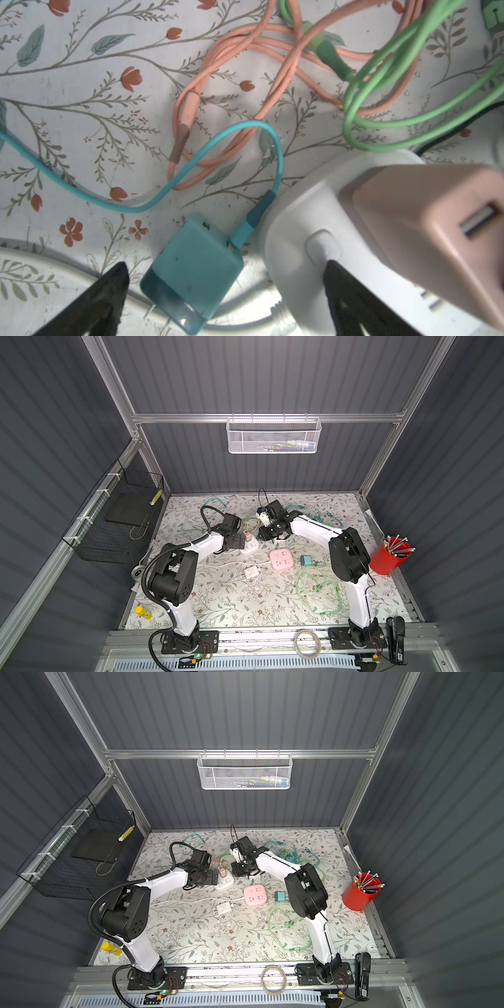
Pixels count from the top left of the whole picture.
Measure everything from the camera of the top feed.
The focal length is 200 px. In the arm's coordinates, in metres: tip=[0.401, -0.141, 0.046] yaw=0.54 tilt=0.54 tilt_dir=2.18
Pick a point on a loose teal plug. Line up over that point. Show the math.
Loose teal plug: at (191, 277)
Where the gripper would land: (223, 264)
Gap right in the picture ≈ -0.017 m
Gap up in the picture ≈ -0.006 m
Picture right, in the arm's axes = (cos(yaw), sin(yaw)) = (cos(0.54), sin(0.54)) = (0.858, 0.514)
Picture up, in the arm's axes = (-sin(yaw), cos(yaw)) = (-0.514, 0.858)
Move = gap right * picture right + gap up * picture up = -0.017 * (0.858, 0.514) + (-0.006) * (-0.514, 0.858) = (-0.012, -0.014) m
Target = tip + move = (0.401, -0.141) + (-0.012, -0.014) = (0.389, -0.155) m
Distance to move = sqrt((-0.012)^2 + (-0.014)^2) = 0.018 m
Lined up before moving (within 0.02 m)? 0.018 < 0.02, so yes
